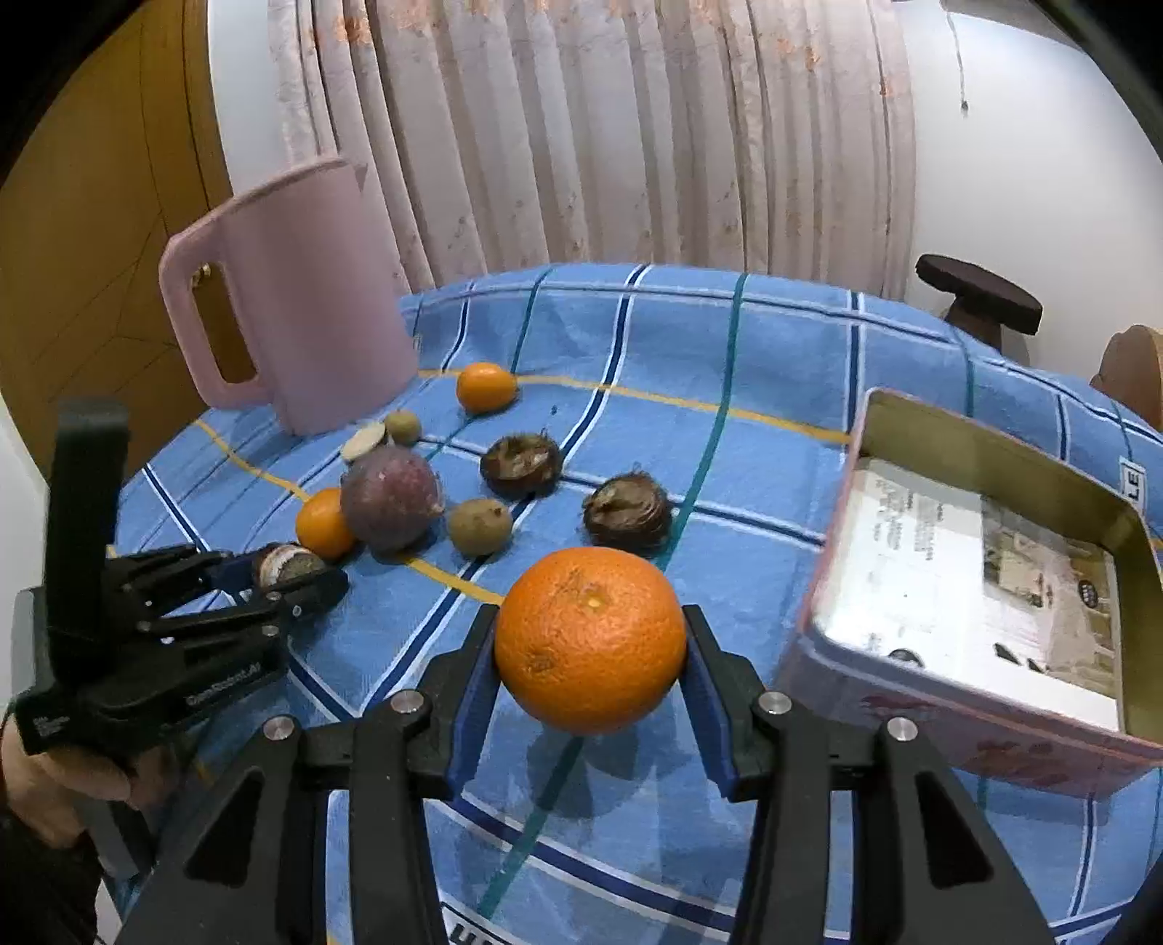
Prompt: is the big orange thinner than 11 centimetres across
Response: yes

Prompt: What's the z-distance of the big orange from the camera (cm)?
Response: 9 centimetres

Prompt: Which is farther away in this picture, the open tin box or the pleated curtain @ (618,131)?
Response: the pleated curtain

